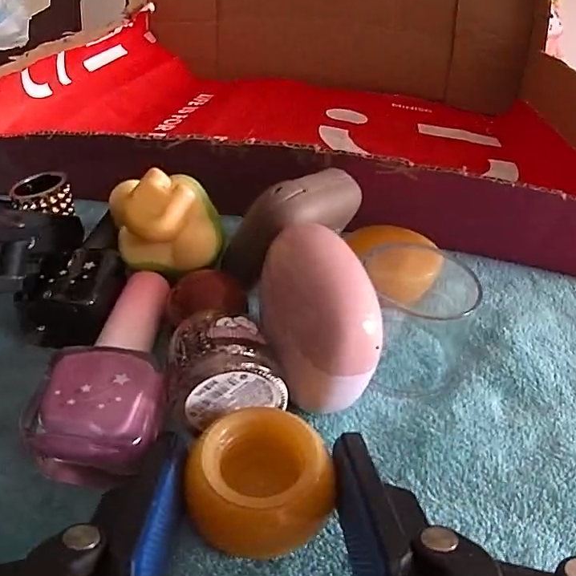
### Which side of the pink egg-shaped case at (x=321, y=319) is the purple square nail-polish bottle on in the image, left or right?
Left

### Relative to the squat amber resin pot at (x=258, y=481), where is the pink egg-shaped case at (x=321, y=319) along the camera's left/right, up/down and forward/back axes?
Right 2 cm, up 4 cm and forward 1 cm

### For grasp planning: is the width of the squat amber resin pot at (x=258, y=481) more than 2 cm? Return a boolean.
True

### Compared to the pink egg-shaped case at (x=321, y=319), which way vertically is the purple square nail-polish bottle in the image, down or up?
Down

